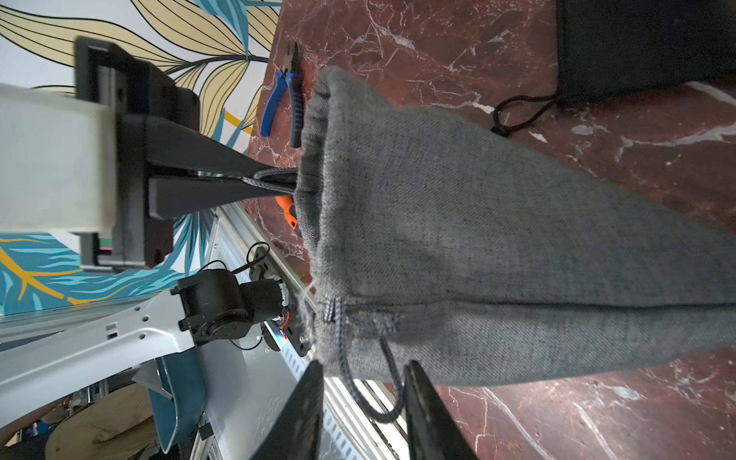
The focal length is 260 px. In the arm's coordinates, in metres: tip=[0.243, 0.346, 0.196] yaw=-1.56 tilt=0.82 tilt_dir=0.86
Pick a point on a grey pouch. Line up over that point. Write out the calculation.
Grey pouch: pixel (492, 265)
Spot straight below the gripper: (378, 364)
Gap right in the picture: about 0.032 m
Gap up in the picture: about 0.036 m
Picture right, in the arm's axes = (cos(yaw), sin(yaw)) = (cos(-1.56), sin(-1.56)) = (0.011, -1.000)
Picture up, in the arm's axes = (-sin(yaw), cos(yaw)) = (1.000, 0.011)
Move = gap right * picture right + gap up * picture up = 0.032 * (0.011, -1.000) + 0.036 * (1.000, 0.011) = (0.036, -0.032) m
Target = tip + move = (0.243, 0.346) + (0.036, -0.032) = (0.279, 0.314) m
Length of the move = sqrt(0.036^2 + (-0.032)^2) = 0.048 m
Lined up before moving (within 0.02 m)? 0.048 >= 0.02, so no
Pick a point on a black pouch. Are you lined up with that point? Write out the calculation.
Black pouch: pixel (630, 45)
Spot straight below the gripper: (378, 364)
Gap right in the picture: about 0.094 m
Gap up in the picture: about 0.166 m
Picture right, in the arm's axes = (cos(yaw), sin(yaw)) = (cos(-1.56), sin(-1.56)) = (0.011, -1.000)
Picture up, in the arm's axes = (-sin(yaw), cos(yaw)) = (1.000, 0.011)
Move = gap right * picture right + gap up * picture up = 0.094 * (0.011, -1.000) + 0.166 * (1.000, 0.011) = (0.167, -0.092) m
Target = tip + move = (0.243, 0.346) + (0.167, -0.092) = (0.410, 0.254) m
Length of the move = sqrt(0.167^2 + (-0.092)^2) = 0.191 m
Lined up (within 0.02 m)? 0.191 >= 0.02, so no
